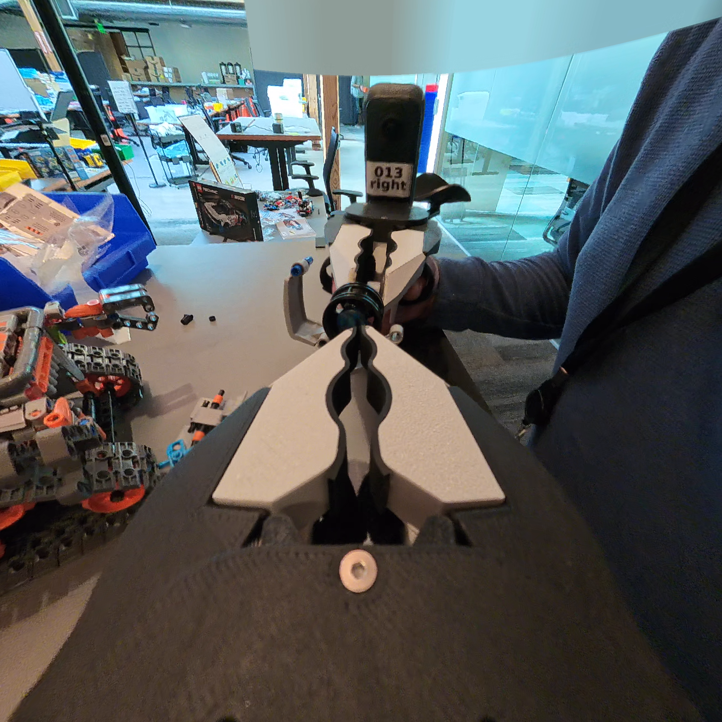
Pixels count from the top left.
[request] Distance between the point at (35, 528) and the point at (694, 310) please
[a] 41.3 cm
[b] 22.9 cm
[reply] a
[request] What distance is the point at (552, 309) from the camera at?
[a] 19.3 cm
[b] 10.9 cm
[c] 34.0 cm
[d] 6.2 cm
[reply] c
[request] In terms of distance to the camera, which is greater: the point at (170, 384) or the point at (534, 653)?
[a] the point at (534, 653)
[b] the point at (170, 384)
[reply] b
